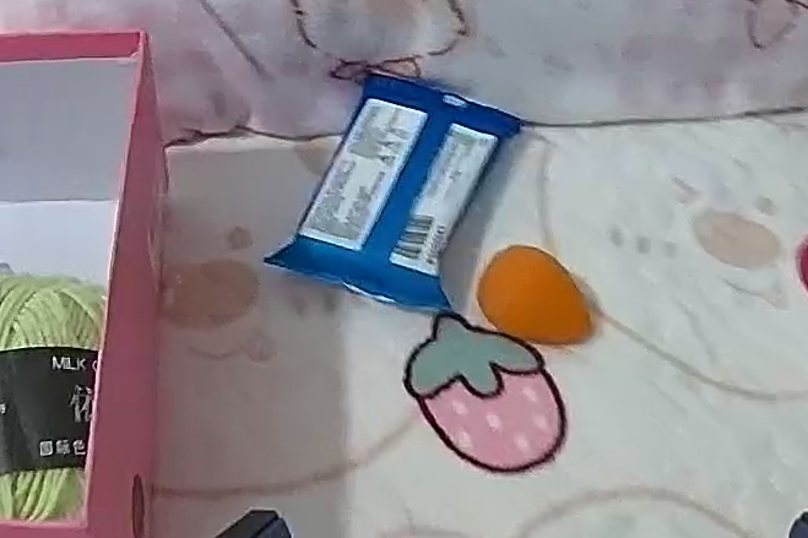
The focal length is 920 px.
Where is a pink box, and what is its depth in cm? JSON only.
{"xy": [125, 239], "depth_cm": 29.3}
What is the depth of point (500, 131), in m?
0.45
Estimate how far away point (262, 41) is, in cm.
41.2
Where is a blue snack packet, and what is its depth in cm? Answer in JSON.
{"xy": [399, 185], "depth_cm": 42.2}
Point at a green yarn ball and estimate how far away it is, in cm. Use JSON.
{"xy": [16, 387], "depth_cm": 27.4}
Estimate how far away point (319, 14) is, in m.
0.41
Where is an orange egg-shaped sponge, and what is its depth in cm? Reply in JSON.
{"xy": [537, 294], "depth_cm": 39.9}
